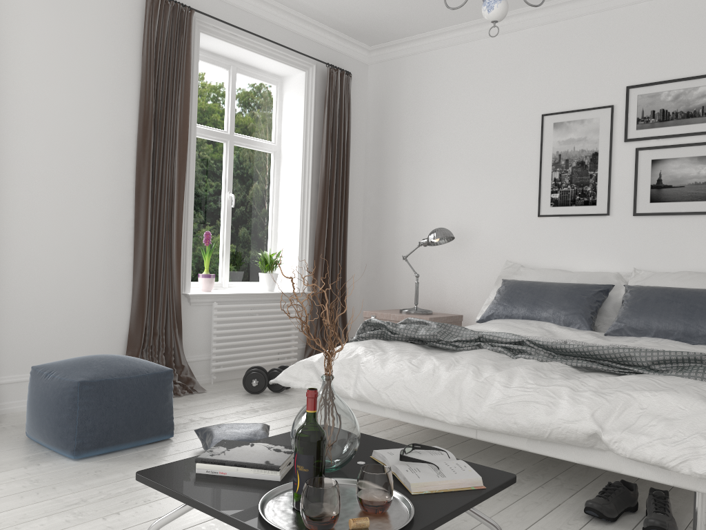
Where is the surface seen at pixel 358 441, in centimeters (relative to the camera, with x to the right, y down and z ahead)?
(2, 53, 183)

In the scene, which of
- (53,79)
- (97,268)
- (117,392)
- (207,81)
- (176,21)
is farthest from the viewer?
(207,81)

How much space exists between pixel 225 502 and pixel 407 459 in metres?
0.55

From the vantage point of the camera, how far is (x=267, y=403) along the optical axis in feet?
13.2

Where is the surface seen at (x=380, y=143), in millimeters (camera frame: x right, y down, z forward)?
(268, -1169, 5875)

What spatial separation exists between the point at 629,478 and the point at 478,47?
12.2 ft

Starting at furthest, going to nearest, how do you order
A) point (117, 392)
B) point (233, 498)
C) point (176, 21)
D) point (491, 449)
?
point (176, 21) → point (491, 449) → point (117, 392) → point (233, 498)

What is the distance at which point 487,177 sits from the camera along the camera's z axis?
16.9 ft

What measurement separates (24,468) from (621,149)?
420cm

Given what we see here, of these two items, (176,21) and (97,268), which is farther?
(176,21)

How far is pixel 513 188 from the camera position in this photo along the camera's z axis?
4.99m

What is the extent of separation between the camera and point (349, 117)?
222 inches

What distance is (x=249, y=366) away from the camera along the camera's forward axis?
4808mm

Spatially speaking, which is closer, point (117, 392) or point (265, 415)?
point (117, 392)

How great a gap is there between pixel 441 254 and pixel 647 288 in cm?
189

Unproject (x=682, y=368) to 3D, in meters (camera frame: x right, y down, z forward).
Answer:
(1.33, 0.42, 2.47)

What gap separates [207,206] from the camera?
5.02 m

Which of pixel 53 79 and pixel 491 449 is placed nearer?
pixel 491 449

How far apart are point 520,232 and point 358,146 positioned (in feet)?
6.06

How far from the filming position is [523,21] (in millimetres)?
4944

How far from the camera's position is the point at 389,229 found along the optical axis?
19.0ft

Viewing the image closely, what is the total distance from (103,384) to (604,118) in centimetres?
383

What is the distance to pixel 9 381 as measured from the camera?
3.54 m
